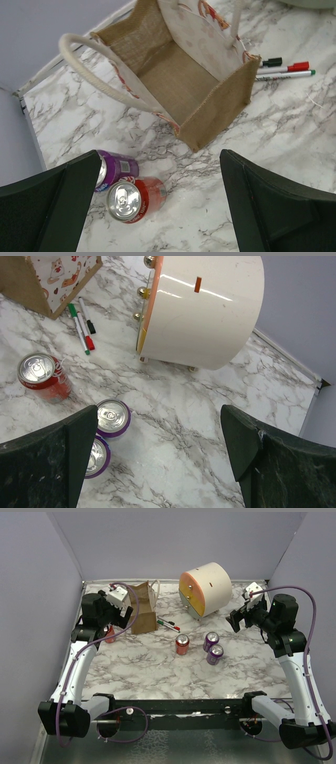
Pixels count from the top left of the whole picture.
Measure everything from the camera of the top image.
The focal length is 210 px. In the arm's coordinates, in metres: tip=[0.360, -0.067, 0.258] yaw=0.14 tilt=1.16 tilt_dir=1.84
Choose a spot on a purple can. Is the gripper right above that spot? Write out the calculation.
Purple can: pixel (118, 168)
Spot straight below the gripper: (201, 173)
Gap right in the image ≈ -0.118 m
Gap up in the image ≈ 0.004 m
Image right, in the arm's axes = (cos(yaw), sin(yaw)) = (cos(0.14), sin(0.14)) = (0.990, 0.140)
Image up, in the arm's axes = (-sin(yaw), cos(yaw)) = (-0.140, 0.990)
Move = gap right · image right + gap up · image up = -0.118 · (0.990, 0.140) + 0.004 · (-0.140, 0.990) = (-0.117, -0.013) m
Target = tip + move = (0.360, -0.067) + (-0.117, -0.013) = (0.243, -0.080) m
Distance to move = √((-0.117)² + (-0.013)²) = 0.118 m
Lined up (within 0.02 m)? 0.118 ≥ 0.02, so no
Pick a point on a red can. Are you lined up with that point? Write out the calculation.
Red can: pixel (135, 199)
Spot straight below the gripper: (201, 173)
Gap right in the image ≈ -0.077 m
Gap up in the image ≈ -0.041 m
Image right, in the arm's axes = (cos(yaw), sin(yaw)) = (cos(0.14), sin(0.14)) = (0.990, 0.140)
Image up, in the arm's axes = (-sin(yaw), cos(yaw)) = (-0.140, 0.990)
Move = gap right · image right + gap up · image up = -0.077 · (0.990, 0.140) + (-0.041) · (-0.140, 0.990) = (-0.070, -0.051) m
Target = tip + move = (0.360, -0.067) + (-0.070, -0.051) = (0.290, -0.118) m
Distance to move = √((-0.070)² + (-0.051)²) = 0.087 m
Lined up (within 0.02 m)? 0.087 ≥ 0.02, so no
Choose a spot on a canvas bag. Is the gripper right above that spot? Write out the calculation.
Canvas bag: pixel (181, 78)
Spot straight below the gripper: (201, 173)
Gap right in the image ≈ -0.031 m
Gap up in the image ≈ 0.188 m
Image right, in the arm's axes = (cos(yaw), sin(yaw)) = (cos(0.14), sin(0.14)) = (0.990, 0.140)
Image up, in the arm's axes = (-sin(yaw), cos(yaw)) = (-0.140, 0.990)
Move = gap right · image right + gap up · image up = -0.031 · (0.990, 0.140) + 0.188 · (-0.140, 0.990) = (-0.057, 0.182) m
Target = tip + move = (0.360, -0.067) + (-0.057, 0.182) = (0.303, 0.115) m
Distance to move = √((-0.057)² + 0.182²) = 0.191 m
Lined up (within 0.02 m)? 0.191 ≥ 0.02, so no
